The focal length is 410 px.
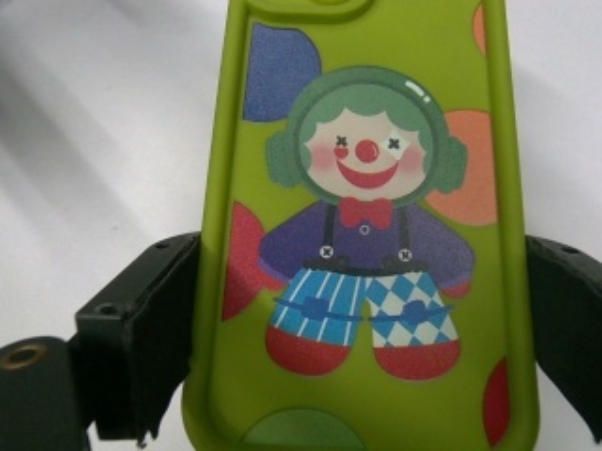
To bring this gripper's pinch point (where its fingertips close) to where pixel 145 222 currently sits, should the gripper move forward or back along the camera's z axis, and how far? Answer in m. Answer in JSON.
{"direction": "forward", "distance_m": 0.061}

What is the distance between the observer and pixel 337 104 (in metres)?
0.089

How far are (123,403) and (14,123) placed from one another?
0.195 metres

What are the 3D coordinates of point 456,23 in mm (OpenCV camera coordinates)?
(36, -47, 93)

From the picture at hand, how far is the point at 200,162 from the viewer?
17.9 centimetres

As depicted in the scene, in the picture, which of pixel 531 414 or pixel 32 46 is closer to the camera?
pixel 531 414

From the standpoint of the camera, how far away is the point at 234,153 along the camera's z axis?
0.089 metres

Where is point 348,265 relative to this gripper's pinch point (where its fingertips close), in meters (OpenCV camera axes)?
(-0.004, 0.002, -0.029)

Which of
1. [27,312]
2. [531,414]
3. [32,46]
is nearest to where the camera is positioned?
[531,414]

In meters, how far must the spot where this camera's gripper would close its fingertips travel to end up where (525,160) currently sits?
0.095

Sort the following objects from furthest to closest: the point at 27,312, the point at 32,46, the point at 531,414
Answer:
1. the point at 32,46
2. the point at 27,312
3. the point at 531,414

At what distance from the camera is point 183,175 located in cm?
17.8

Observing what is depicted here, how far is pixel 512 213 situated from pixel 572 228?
0.284 ft

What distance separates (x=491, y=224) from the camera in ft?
0.271

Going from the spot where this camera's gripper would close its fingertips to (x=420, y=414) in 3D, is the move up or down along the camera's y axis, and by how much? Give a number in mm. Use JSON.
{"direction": "down", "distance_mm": 29}

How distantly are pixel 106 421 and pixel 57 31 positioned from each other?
0.749 ft

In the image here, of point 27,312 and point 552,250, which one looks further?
point 27,312

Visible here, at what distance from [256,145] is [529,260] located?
0.061 meters

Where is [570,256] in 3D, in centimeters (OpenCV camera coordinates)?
(5.1, 0.6, 7.5)

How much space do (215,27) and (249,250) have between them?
163mm

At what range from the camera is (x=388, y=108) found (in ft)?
0.291

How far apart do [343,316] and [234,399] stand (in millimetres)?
26

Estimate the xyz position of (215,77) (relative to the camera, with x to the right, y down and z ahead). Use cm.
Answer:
(-4.0, -7.0, 19.4)

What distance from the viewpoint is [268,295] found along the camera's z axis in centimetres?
8.3

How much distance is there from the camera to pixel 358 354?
0.079 metres

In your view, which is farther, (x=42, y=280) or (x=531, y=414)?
(x=42, y=280)

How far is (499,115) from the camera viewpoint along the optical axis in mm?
86
